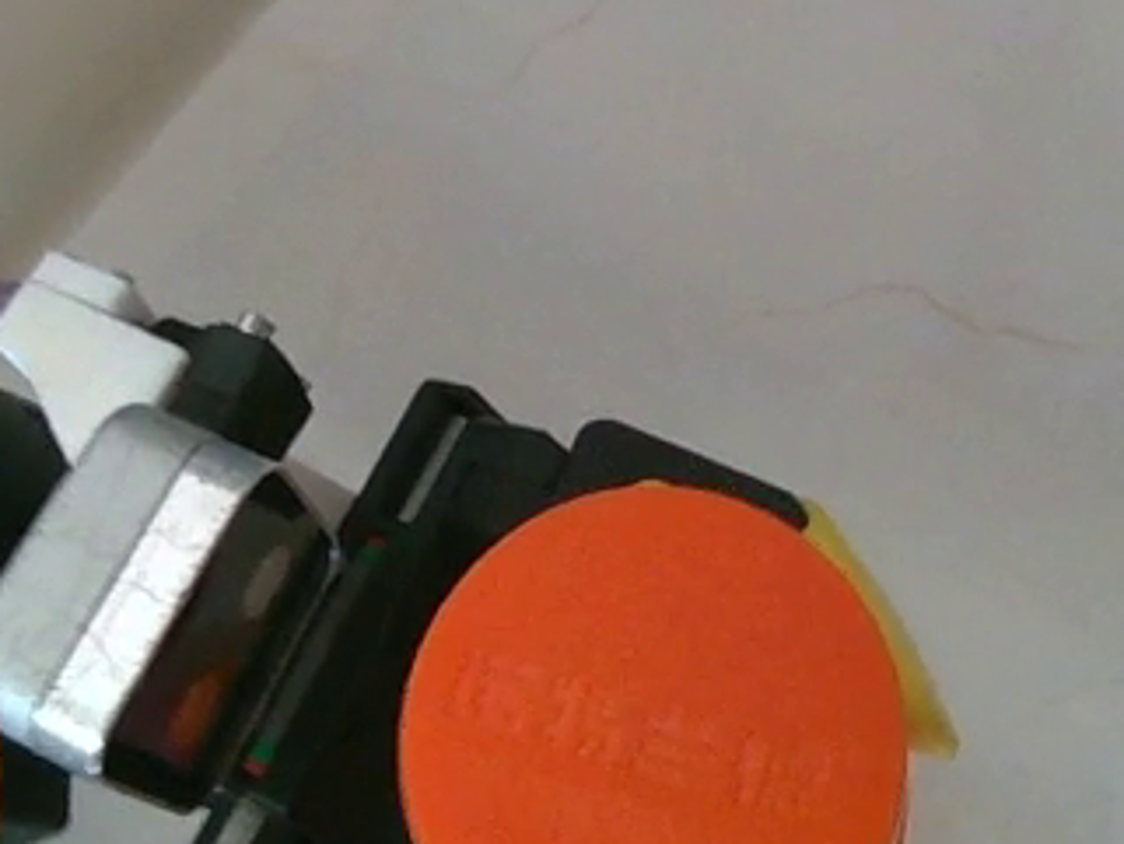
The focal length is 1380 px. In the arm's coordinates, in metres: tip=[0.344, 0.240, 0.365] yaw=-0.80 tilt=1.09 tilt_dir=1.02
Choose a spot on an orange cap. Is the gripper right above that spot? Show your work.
Orange cap: pixel (649, 744)
Going straight down, the gripper lands at: (780, 820)
Error right in the image ~ -0.011 m
Error up in the image ~ 0.007 m
Image right, in the arm's axes = (cos(yaw), sin(yaw)) = (cos(-0.80), sin(-0.80)) = (0.697, -0.717)
Image up, in the arm's axes = (-sin(yaw), cos(yaw)) = (0.717, 0.697)
Move = error right * image right + error up * image up = -0.011 * (0.697, -0.717) + 0.007 * (0.717, 0.697) = (-0.003, 0.013) m
Goal = tip + move = (0.344, 0.240) + (-0.003, 0.013) = (0.341, 0.253) m
Distance to move = sqrt((-0.003)**2 + 0.013**2) = 0.013 m
Lined up (within 0.02 m)? 0.013 < 0.02, so yes
